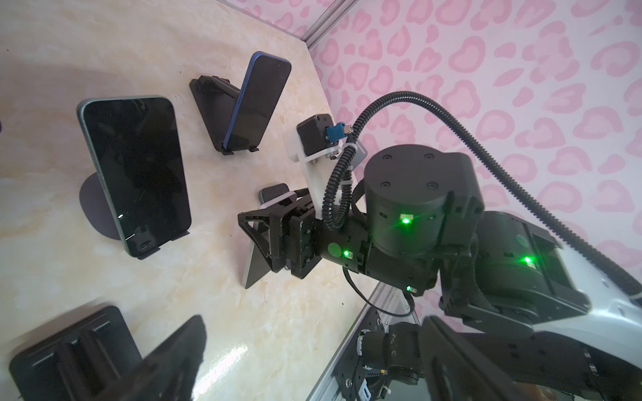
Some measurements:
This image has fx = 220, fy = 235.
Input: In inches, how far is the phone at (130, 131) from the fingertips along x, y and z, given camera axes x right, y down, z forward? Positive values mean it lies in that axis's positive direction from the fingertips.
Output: -6.1, -4.2, 3.9
